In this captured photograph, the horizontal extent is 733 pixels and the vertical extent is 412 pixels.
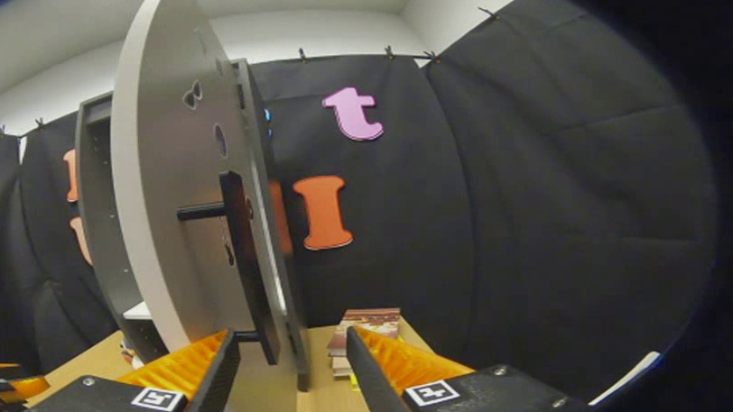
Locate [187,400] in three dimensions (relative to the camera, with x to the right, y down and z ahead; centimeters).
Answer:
(-4.6, 6.2, 5.4)

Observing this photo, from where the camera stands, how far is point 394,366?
0.313 ft

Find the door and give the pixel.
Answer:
(174, 197)

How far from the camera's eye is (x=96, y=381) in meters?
0.043

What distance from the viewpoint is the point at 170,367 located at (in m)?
0.071

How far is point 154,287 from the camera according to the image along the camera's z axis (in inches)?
3.36

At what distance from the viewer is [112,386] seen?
0.044 meters

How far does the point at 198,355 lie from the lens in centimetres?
8.5

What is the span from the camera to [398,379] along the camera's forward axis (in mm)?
87

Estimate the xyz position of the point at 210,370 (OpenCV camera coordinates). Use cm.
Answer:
(-5.0, 6.5, 7.7)

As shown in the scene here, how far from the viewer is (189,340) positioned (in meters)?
0.092
